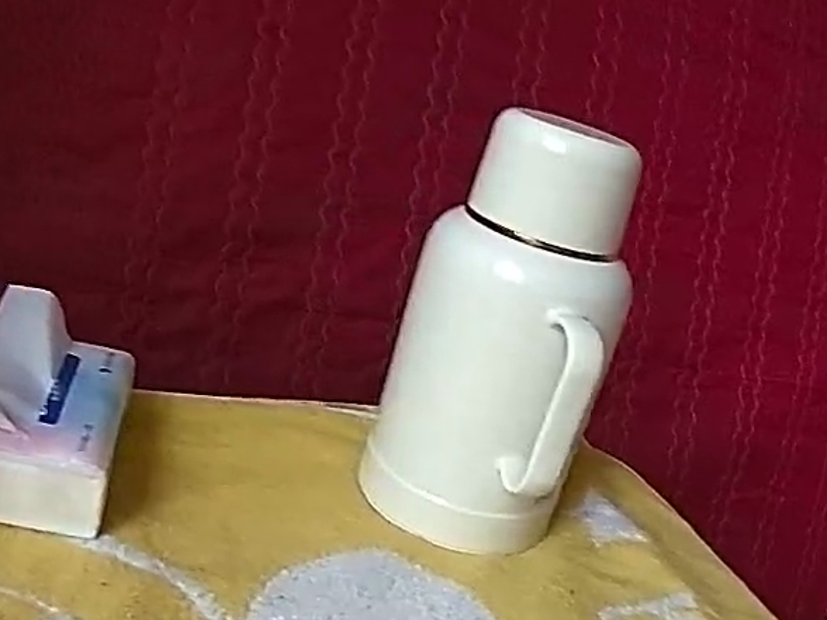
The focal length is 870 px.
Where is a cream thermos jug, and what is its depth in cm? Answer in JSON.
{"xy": [518, 298], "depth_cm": 43.8}
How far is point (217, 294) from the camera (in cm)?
93.3
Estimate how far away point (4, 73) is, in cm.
81.0
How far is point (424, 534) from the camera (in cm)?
49.9
